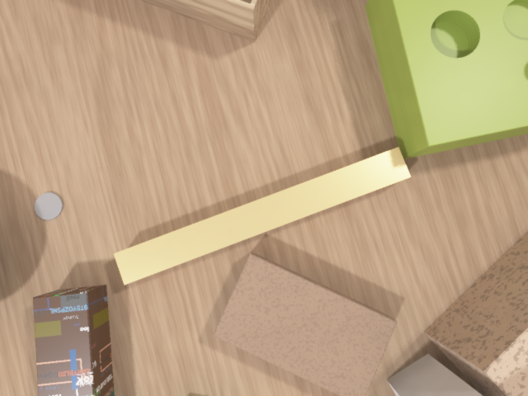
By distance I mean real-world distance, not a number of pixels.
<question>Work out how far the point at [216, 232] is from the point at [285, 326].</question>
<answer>9 cm.</answer>
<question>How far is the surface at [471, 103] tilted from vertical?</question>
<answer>90 deg.</answer>
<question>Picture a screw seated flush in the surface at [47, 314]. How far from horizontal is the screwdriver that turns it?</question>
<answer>90 deg.</answer>
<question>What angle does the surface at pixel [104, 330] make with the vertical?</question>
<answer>0 deg.</answer>
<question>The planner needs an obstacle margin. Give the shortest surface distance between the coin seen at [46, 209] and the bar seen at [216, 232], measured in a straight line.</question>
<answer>6 cm.</answer>
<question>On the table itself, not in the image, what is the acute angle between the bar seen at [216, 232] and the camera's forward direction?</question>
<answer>68 deg.</answer>
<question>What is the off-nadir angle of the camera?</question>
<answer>4 deg.</answer>
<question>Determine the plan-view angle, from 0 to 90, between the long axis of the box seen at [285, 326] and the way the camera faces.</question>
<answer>66 deg.</answer>
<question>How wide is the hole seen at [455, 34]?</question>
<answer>4 cm.</answer>
